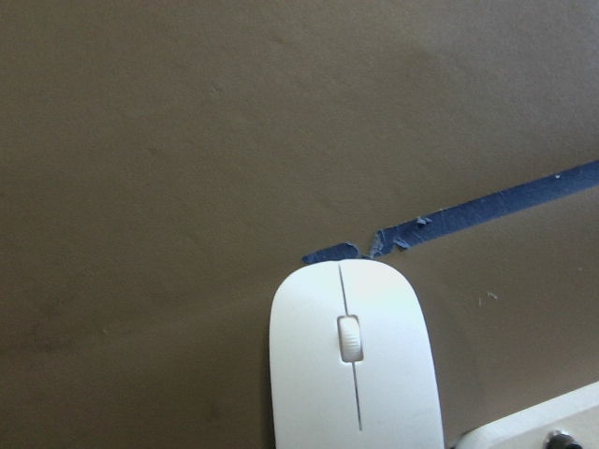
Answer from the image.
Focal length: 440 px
From the viewpoint of this photo, pixel x=591, y=29 is 180 mm away.
The range from the camera to pixel x=445, y=182 is 175 mm.
Pixel x=493, y=189 has a depth from the camera of 175 mm.
Measured in 3D, the distance from pixel x=263, y=239 to pixel x=550, y=222 is 116 mm.
The estimated depth of pixel x=505, y=52 from the camera is 179 mm.
